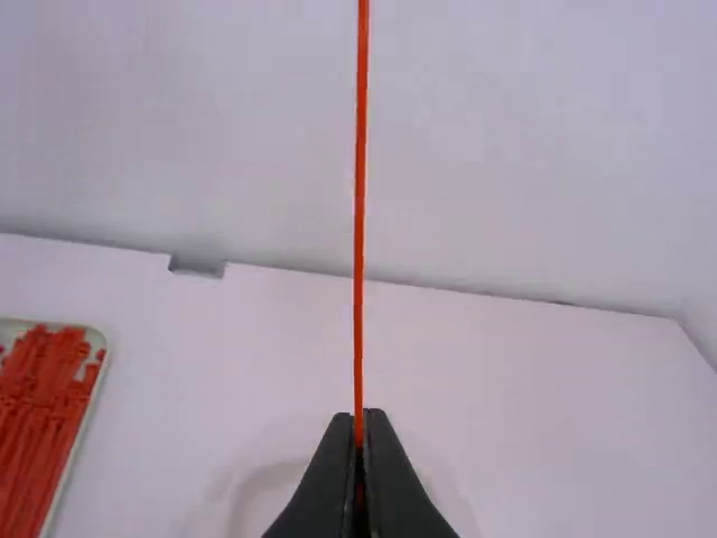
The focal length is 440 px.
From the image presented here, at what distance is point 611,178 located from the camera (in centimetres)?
57.5

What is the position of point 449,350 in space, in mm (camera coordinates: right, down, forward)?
(117, 99, 572)

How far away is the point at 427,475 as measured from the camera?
409 mm

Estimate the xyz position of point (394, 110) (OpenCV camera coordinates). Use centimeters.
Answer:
(3.8, -17.7, 47.5)

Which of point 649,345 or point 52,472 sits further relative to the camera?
point 649,345

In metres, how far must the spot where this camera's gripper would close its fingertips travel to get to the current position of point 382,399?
0.410

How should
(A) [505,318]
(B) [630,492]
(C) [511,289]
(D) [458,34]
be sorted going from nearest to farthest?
(D) [458,34], (B) [630,492], (A) [505,318], (C) [511,289]

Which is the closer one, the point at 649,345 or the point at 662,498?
the point at 662,498

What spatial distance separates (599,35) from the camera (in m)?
0.450

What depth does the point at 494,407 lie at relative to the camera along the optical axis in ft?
1.725

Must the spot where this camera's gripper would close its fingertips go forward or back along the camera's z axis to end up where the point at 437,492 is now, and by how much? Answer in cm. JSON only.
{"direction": "forward", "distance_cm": 30.9}

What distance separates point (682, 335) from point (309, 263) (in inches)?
25.85

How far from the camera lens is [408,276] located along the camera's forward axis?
65.3 centimetres

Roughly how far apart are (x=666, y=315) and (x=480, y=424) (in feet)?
1.698

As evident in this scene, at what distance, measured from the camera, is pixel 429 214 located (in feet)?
1.905

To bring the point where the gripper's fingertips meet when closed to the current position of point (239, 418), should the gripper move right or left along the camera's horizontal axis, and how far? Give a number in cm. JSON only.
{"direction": "left", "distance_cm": 11.9}

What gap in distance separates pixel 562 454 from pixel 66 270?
605 mm

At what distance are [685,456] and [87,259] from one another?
0.779 meters

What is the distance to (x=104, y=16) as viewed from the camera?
38.4cm

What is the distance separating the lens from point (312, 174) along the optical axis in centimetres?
51.8

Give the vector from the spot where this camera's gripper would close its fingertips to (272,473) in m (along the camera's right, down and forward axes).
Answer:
(-0.080, 0.147, 0.303)

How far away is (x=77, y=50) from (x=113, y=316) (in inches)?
10.24

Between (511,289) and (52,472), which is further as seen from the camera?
(511,289)

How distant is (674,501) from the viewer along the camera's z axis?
50.5 centimetres

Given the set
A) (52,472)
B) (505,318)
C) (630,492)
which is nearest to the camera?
(52,472)

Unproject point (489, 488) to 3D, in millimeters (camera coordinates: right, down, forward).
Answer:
(133, 221, 450)

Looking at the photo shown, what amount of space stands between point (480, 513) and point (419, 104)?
42.5 centimetres
